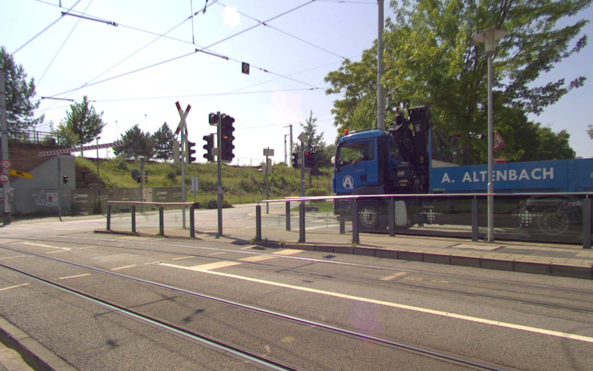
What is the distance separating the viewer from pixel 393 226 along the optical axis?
11.5 m

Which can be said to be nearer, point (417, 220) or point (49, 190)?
point (417, 220)

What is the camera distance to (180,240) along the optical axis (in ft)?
40.1

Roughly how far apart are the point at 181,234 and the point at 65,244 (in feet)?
11.4

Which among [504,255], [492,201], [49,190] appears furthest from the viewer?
[49,190]

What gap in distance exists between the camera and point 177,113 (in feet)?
46.9

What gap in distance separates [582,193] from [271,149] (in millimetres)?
16792

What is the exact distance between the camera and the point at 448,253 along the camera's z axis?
7.36 meters

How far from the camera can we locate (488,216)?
33.1ft

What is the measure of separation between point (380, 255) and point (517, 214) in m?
3.91

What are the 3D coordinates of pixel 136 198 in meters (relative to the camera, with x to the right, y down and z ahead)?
(-13.84, 1.10, 34.16)

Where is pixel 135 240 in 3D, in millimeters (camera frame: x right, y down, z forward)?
(-5184, 1719, 12706)

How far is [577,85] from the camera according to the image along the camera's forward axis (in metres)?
13.0

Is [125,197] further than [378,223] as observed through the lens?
Yes

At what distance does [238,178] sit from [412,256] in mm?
61550

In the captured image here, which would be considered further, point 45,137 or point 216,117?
point 45,137

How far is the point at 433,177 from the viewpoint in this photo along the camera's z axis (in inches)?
455

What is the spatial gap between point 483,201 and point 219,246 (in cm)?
650

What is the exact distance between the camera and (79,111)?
164 feet

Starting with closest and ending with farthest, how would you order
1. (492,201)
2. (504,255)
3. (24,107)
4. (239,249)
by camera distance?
1. (504,255)
2. (239,249)
3. (492,201)
4. (24,107)

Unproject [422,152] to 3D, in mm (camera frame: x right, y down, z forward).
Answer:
(3608, -907, 11821)

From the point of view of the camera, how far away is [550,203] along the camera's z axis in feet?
29.5

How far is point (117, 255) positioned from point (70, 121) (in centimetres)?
4663
